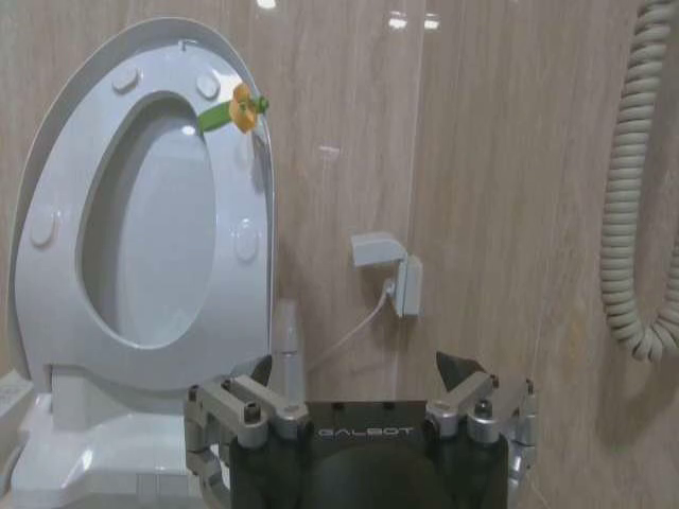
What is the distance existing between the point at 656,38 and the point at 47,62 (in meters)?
1.083

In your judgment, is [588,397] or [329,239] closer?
[588,397]

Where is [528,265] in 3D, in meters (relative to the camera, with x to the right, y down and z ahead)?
(0.202, 0.000, 0.373)

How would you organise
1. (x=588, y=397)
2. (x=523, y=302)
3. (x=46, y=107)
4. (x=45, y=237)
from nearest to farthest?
(x=588, y=397), (x=523, y=302), (x=45, y=237), (x=46, y=107)

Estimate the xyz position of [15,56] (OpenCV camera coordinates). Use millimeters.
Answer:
(-750, -359, 783)

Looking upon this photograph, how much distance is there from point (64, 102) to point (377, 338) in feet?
2.265

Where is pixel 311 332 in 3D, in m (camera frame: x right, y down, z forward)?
(-0.078, 0.125, 0.852)

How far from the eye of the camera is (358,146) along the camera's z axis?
0.816 metres

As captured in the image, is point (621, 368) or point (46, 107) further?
point (46, 107)

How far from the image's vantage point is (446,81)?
0.670 m

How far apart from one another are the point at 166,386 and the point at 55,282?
0.189m

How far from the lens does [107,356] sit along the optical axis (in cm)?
49.5

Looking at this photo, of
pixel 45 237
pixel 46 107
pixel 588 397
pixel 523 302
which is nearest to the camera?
pixel 588 397

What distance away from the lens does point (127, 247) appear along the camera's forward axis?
56.4cm

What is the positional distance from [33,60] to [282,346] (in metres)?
0.768

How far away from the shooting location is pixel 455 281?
22.30 inches

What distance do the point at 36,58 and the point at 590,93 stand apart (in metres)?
1.072

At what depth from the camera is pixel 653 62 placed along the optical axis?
246 mm

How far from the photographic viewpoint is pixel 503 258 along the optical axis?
425mm

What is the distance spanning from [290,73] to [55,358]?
24.14 inches

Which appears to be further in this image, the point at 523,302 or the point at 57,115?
the point at 57,115

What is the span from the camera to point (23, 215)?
520 mm

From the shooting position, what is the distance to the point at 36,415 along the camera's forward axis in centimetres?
53.2
